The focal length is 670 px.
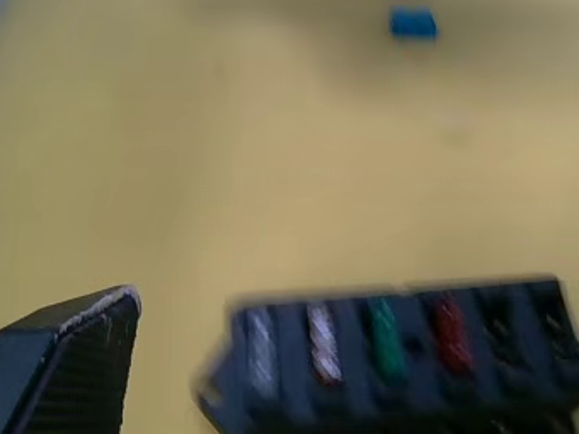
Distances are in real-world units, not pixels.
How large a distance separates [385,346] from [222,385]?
47 mm

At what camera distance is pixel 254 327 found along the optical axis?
0.169 meters

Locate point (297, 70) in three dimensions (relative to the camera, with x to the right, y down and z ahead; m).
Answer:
(0.003, -0.056, 0.258)

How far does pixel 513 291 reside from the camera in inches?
6.89

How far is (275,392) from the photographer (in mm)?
158

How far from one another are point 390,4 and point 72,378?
0.799ft

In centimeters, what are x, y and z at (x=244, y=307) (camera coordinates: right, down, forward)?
(-1.2, 2.4, 17.4)

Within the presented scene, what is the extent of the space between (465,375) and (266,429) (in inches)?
1.99

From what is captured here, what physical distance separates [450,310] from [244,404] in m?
0.058

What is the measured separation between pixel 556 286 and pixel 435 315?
0.036 m

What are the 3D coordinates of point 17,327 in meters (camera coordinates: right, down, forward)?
(-0.031, 0.013, 0.076)

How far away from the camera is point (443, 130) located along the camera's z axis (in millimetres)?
246

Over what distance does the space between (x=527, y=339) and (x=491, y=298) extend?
14 mm

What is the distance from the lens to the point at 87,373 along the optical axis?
0.262ft

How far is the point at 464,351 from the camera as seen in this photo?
16.4cm

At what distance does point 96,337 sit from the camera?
0.084 meters

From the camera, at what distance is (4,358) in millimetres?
70

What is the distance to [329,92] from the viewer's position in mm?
253
